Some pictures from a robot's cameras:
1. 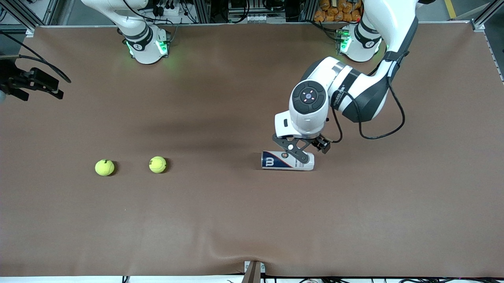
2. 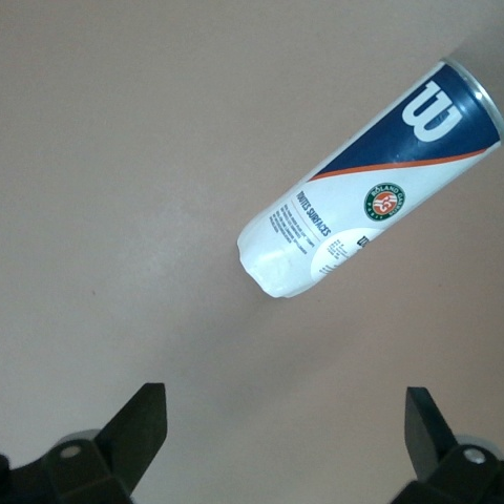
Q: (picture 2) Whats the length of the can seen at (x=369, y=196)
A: roughly 20.6 centimeters
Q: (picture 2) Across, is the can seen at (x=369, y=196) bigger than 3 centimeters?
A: yes
